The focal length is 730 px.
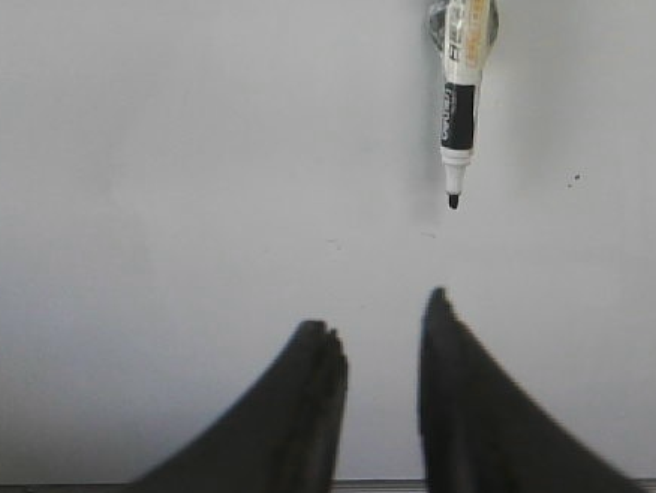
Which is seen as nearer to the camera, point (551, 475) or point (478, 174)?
point (551, 475)

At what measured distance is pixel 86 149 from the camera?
34.2cm

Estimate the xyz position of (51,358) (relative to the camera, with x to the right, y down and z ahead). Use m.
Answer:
(-0.142, 0.058, 0.400)

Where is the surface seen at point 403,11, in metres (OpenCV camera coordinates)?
(0.032, -0.099, 0.303)

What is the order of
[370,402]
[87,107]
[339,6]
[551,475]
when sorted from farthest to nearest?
[370,402] > [87,107] > [339,6] > [551,475]

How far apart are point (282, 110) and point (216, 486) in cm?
26.7

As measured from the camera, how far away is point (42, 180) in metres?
0.351

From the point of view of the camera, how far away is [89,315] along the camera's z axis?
1.264ft

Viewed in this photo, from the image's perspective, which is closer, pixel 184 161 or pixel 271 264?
pixel 184 161

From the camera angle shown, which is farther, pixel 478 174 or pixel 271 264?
pixel 271 264

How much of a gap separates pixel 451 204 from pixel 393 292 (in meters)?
0.066

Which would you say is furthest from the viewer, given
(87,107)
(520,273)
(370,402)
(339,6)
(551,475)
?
(370,402)

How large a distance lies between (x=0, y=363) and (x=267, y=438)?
36.1 cm

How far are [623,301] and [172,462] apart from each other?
32.7cm

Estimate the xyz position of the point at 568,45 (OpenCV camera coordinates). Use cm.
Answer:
(10.3, -8.6, 30.5)

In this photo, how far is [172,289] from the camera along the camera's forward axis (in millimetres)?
375

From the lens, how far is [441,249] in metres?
0.355

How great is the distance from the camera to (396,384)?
15.58 inches

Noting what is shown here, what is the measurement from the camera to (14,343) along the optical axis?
1.302 ft

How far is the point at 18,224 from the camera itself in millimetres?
363

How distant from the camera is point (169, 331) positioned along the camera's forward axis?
387 millimetres

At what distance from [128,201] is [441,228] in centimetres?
14.8
